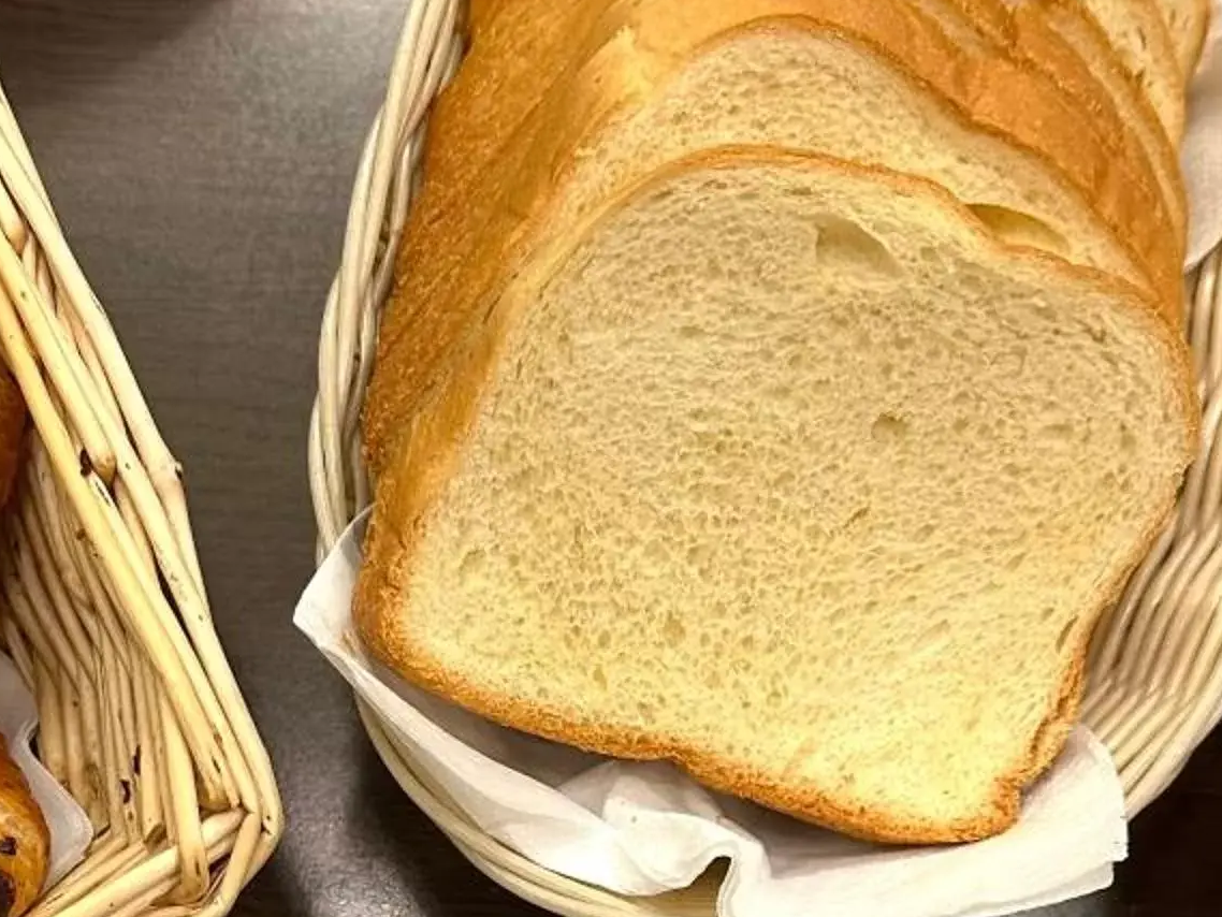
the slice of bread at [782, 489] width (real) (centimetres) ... 12.2
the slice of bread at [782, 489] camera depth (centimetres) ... 48.5
